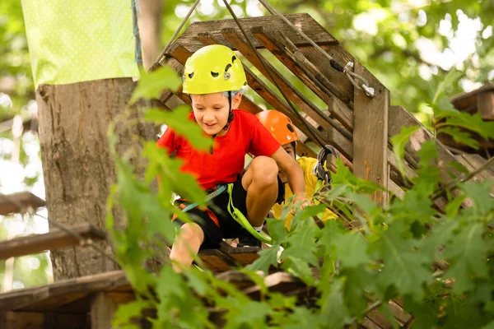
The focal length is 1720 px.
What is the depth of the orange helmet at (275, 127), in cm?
1126.6
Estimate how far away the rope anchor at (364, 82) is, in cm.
1009.4
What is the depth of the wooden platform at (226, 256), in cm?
947.7
